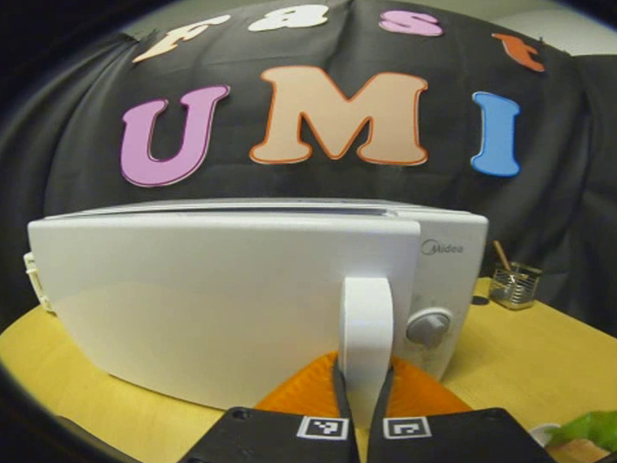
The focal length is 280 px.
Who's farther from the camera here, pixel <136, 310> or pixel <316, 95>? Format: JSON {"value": "pixel <316, 95>"}
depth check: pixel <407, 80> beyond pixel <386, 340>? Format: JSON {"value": true}
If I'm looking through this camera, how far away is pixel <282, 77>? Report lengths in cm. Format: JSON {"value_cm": 48.6}
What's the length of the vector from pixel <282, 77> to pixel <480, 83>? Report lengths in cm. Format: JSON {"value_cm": 46.8}
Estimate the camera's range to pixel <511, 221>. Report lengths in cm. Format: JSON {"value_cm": 53.8}
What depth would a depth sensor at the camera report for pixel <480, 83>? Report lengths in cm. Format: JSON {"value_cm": 48.4}
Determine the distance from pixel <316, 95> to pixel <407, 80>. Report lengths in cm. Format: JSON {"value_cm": 20.2}
